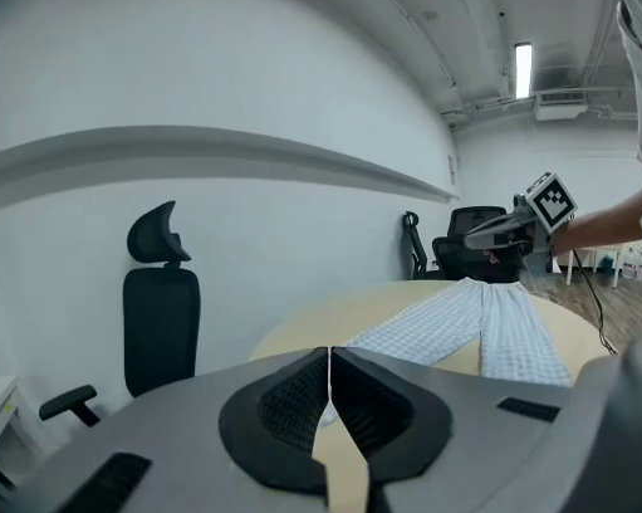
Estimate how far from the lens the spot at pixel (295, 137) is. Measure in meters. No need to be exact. ~0.84 meters.
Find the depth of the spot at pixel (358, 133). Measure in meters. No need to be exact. ~1.15 meters.
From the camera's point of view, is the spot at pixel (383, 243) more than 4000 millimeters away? No.
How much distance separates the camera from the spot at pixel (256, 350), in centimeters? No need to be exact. ~49 centimeters.
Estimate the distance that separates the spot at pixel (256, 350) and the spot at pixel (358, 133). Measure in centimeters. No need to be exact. ~136 centimeters.
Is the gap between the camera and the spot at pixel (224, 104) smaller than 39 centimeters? No.
